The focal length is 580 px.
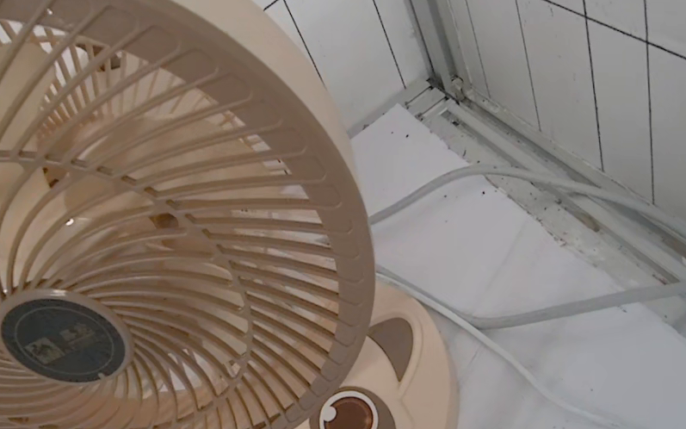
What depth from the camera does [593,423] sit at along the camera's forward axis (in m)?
0.322

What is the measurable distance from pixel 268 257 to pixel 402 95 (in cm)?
46.0

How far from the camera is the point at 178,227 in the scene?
19.2cm

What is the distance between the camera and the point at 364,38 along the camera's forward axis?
23.40 inches

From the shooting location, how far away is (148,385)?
230 millimetres

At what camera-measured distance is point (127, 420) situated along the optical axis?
246mm

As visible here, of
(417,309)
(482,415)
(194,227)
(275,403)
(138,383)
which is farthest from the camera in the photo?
(417,309)

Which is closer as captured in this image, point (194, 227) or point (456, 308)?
point (194, 227)

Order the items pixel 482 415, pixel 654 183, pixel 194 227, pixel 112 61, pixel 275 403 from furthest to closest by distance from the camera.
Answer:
pixel 654 183 → pixel 482 415 → pixel 275 403 → pixel 194 227 → pixel 112 61

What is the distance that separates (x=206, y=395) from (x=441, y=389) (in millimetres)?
166

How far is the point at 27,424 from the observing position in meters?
0.241

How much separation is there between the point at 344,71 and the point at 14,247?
17.75 inches

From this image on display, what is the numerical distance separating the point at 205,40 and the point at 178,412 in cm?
15.4

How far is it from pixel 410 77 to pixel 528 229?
249 mm

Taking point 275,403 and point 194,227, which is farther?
point 275,403

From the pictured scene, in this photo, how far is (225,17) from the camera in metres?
0.169

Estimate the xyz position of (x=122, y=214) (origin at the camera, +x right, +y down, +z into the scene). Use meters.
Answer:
(-0.070, 0.001, 0.184)

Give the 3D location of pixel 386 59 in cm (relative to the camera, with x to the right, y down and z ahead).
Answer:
(4.3, -13.9, 61.4)

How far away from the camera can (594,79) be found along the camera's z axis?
43.3cm

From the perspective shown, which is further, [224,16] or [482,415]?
[482,415]

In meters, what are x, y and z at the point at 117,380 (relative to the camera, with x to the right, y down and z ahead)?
(-0.091, 0.063, 0.226)

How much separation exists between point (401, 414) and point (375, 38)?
371mm

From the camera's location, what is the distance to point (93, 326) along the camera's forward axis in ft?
0.659
